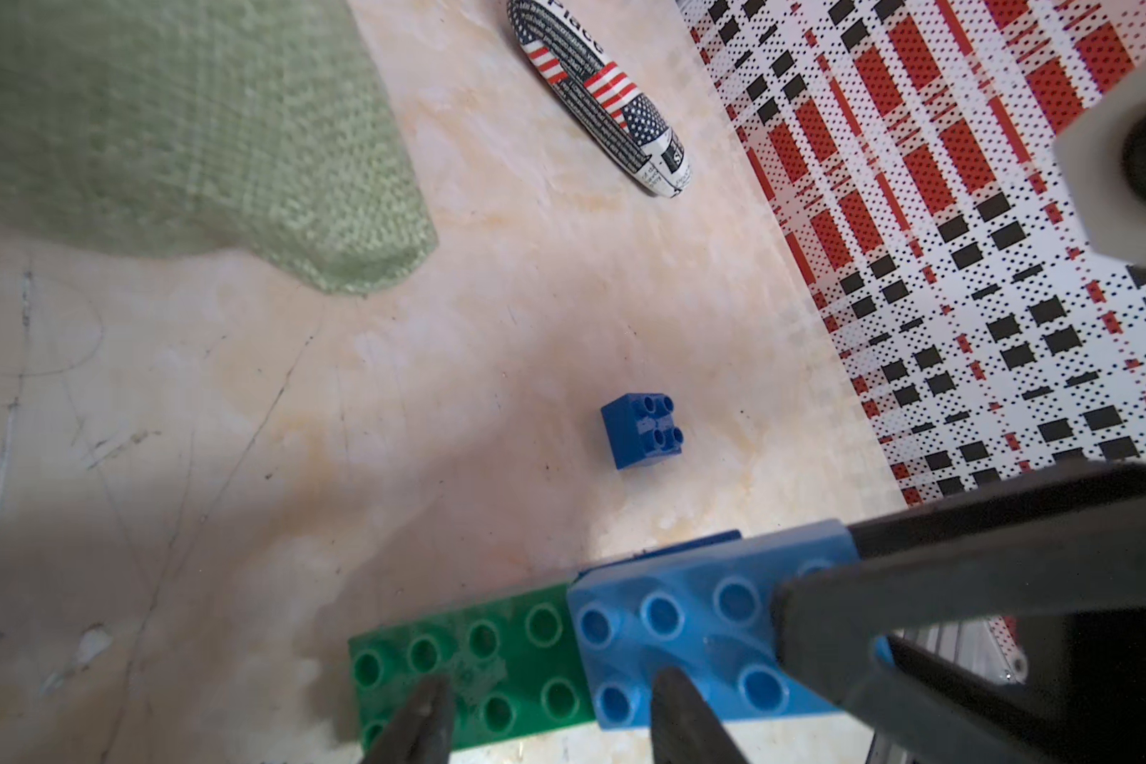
Where along the depth axis is the loose dark blue square brick, counting from the camera in centimetres? Just the number.
23.4
The loose dark blue square brick width in centimetres? Just the number.
3.6
